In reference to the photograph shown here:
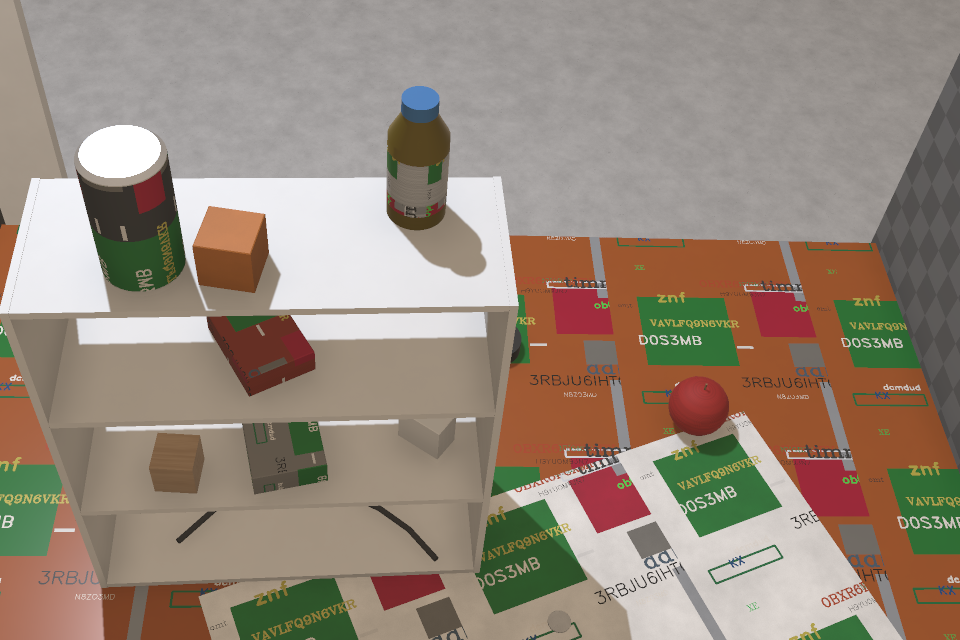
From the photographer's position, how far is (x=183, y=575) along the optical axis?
124.1cm

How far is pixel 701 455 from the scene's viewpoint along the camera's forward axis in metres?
1.400

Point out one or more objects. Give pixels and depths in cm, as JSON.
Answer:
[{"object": "coin", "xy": [559, 621], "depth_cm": 124.3}, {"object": "box", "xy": [262, 349], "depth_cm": 104.2}]

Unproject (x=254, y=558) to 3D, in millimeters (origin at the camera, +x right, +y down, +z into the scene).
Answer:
(-246, 260, 1260)

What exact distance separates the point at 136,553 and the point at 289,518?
0.167 m

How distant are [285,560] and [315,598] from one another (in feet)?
0.179

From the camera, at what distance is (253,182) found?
1.009m

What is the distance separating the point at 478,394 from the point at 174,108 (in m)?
2.054

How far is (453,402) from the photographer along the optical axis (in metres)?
1.052

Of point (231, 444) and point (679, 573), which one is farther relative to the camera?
point (679, 573)

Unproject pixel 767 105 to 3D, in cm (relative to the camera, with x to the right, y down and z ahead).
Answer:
(75.8, -56.5, 305.2)

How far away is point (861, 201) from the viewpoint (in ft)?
9.294

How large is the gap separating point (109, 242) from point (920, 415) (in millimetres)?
1040

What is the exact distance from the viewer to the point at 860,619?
127.3 centimetres

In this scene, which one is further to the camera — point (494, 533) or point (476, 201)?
point (494, 533)

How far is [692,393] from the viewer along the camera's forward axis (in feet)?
4.523

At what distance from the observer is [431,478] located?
1170 mm
